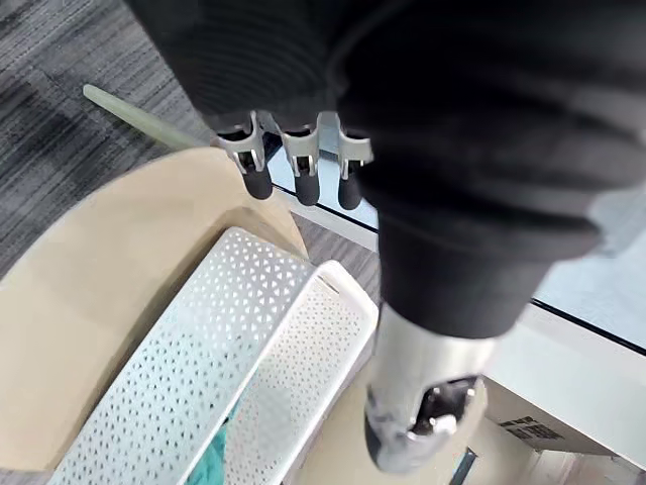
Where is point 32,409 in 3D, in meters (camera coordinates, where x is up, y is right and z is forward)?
(-0.131, -0.249, 0.249)

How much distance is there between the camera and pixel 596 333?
0.415 metres

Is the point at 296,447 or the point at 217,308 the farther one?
the point at 296,447

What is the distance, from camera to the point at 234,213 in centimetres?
32.7

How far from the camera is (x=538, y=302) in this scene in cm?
45.5

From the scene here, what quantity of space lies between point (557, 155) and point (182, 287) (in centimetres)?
31.9

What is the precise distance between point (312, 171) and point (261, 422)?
43.2 centimetres

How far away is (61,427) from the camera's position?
10.68 inches

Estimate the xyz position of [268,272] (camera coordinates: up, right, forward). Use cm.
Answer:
(-1.9, -5.7, 27.6)

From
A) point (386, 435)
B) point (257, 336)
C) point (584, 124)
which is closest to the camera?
point (584, 124)

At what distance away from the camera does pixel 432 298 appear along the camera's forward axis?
2.34 inches

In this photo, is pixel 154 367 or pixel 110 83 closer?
pixel 154 367

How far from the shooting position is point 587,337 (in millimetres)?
423

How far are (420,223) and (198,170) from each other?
0.274 metres

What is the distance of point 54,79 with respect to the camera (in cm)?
47.9

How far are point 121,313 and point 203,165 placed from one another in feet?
0.509

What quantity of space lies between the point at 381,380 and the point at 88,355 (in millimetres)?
307

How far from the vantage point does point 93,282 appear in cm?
25.2

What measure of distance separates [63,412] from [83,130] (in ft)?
1.571

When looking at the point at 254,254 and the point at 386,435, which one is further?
the point at 254,254

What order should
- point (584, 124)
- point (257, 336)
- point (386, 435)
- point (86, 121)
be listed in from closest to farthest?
point (584, 124) → point (386, 435) → point (257, 336) → point (86, 121)

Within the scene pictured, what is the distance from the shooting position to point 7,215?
19.33 inches

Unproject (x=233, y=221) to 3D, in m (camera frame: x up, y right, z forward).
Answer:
(0.032, -0.107, 0.329)
